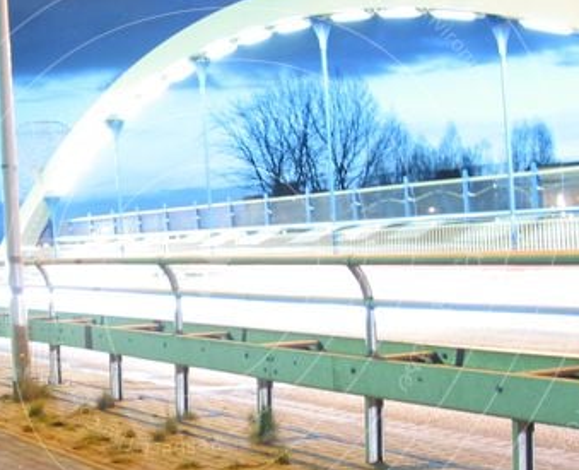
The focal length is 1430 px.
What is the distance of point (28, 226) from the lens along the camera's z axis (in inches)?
2115

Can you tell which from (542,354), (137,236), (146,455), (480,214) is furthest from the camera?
(137,236)

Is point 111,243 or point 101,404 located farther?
point 111,243

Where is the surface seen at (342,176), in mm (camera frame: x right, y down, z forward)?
(1813, -1990, 49759)

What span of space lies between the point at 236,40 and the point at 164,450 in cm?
3232

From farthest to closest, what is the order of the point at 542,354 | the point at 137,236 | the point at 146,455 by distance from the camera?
the point at 137,236
the point at 146,455
the point at 542,354

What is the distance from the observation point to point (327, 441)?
9.35 m

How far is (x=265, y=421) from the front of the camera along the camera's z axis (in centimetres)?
940

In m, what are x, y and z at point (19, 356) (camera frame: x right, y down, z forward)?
(-2.38, 1.07, 12.50)

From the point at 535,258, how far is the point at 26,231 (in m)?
48.8

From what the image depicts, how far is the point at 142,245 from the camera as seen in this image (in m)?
39.6

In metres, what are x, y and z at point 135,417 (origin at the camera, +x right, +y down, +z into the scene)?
(-1.17, 1.39, 10.76)

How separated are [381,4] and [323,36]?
2.25 metres

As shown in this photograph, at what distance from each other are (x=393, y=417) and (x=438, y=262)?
10.4 feet

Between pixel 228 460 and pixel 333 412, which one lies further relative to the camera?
pixel 333 412

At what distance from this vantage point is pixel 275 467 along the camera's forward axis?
8.31 m

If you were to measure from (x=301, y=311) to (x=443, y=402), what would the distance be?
14.8 m

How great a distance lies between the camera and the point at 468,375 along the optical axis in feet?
23.2

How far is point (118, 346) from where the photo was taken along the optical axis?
11.3 meters

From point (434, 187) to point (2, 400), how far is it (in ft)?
68.4

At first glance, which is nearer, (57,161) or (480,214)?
(480,214)

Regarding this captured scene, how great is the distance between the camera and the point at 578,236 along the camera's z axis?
26.3 meters

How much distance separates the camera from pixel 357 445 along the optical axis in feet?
30.0
